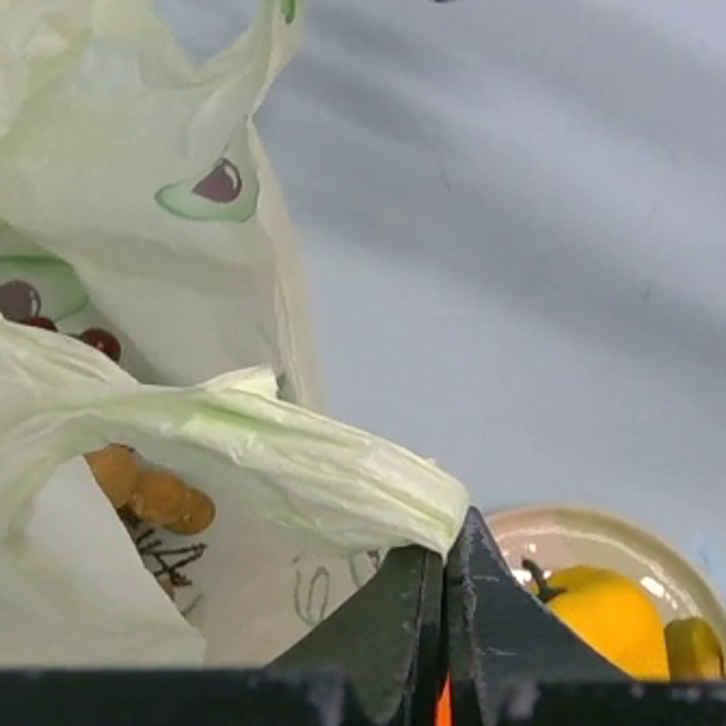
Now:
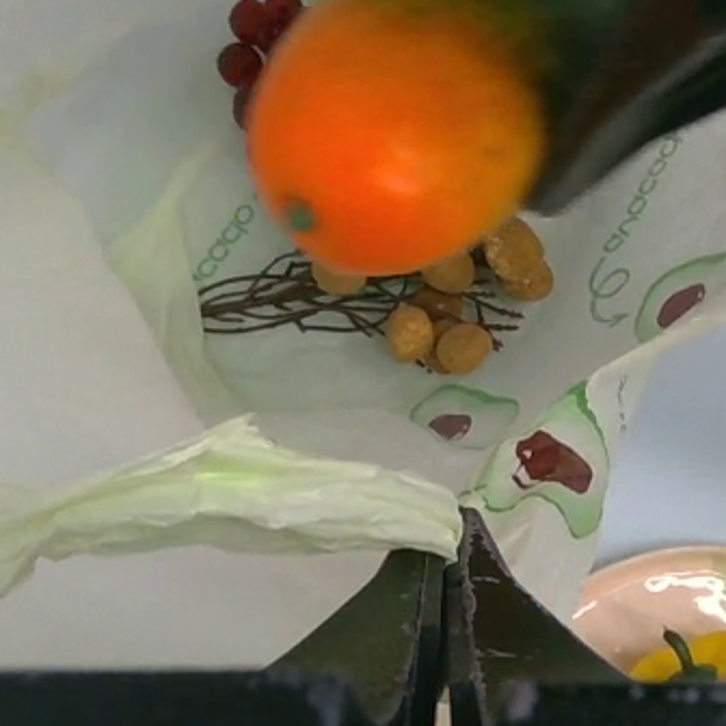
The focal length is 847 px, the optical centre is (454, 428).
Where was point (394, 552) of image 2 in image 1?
on the gripper
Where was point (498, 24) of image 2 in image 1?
moved
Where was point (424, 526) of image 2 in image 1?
moved
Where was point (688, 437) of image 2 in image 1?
[529, 418]
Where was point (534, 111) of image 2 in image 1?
moved
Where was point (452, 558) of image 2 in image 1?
on the gripper
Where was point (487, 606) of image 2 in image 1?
on the gripper
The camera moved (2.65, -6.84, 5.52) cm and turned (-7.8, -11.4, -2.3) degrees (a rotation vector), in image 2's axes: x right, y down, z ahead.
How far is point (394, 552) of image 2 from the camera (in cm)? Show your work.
In image 1: it moves with the camera, so can't triangulate
Estimated depth ~ 12.0 cm
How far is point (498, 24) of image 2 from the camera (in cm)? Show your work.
In image 1: it moved, so can't triangulate
Estimated depth ~ 16.8 cm
